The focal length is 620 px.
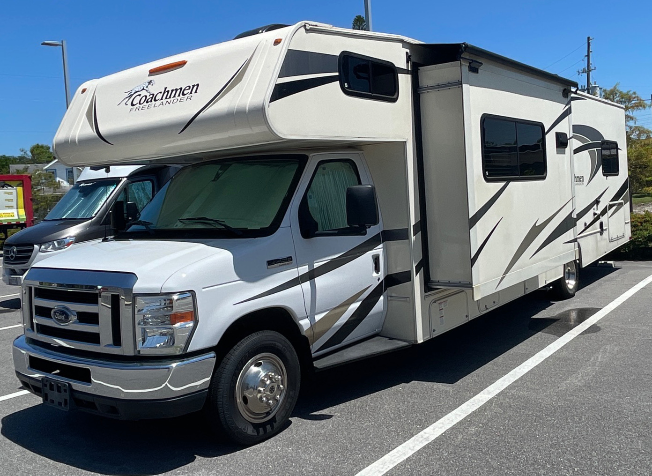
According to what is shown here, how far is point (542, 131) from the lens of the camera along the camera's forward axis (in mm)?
7254

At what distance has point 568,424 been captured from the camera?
4770 mm

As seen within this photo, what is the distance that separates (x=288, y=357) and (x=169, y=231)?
4.80ft

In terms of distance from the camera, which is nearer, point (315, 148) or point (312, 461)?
point (312, 461)

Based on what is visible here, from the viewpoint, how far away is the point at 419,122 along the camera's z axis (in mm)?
5852

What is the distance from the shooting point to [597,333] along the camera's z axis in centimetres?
743

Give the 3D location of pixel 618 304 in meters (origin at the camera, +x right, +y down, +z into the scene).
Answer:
(4.26, 0.96, 8.95)

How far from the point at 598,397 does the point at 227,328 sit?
3289 millimetres

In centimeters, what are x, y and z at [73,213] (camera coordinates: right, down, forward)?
(-443, -43, 1080)

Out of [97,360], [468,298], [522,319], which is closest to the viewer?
[97,360]

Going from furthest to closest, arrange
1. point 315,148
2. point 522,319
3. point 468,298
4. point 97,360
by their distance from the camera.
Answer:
point 522,319, point 468,298, point 315,148, point 97,360

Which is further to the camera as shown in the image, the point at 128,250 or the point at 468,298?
the point at 468,298

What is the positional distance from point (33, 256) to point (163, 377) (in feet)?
23.9

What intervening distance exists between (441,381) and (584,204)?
4485 mm

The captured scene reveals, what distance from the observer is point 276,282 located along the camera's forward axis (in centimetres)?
472

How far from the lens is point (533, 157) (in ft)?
23.0

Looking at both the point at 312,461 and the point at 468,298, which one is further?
the point at 468,298

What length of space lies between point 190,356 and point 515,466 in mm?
2304

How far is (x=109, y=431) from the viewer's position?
5.01 m

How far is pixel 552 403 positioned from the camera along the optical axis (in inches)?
206

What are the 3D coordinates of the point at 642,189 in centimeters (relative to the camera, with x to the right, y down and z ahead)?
(1594, -242, 3097)

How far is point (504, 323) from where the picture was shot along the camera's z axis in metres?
8.26

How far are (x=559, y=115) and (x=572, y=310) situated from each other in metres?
2.84
